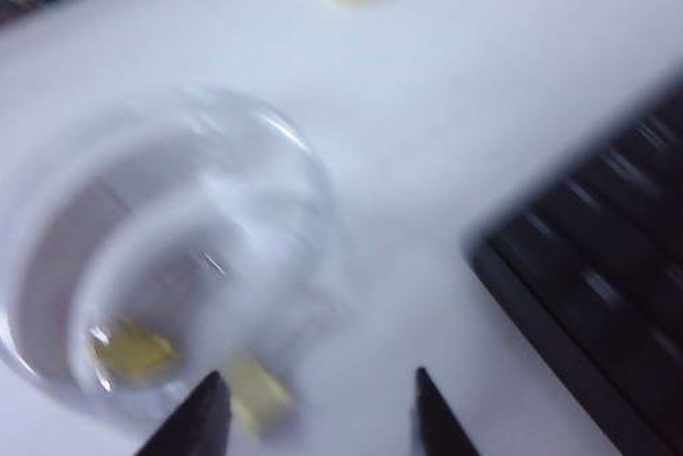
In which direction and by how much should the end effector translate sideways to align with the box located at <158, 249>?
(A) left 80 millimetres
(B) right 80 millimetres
A
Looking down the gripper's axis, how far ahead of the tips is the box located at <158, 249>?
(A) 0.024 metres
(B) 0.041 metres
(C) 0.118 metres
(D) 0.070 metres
C
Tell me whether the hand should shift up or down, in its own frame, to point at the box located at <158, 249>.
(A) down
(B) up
A
